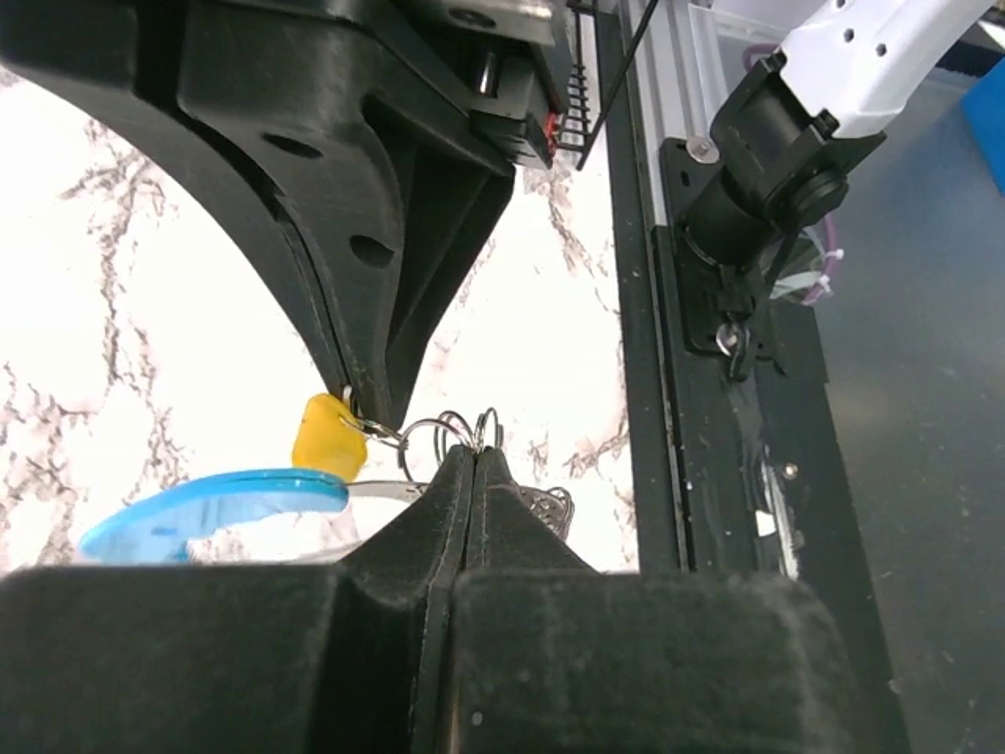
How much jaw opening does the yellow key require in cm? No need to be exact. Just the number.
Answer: 2
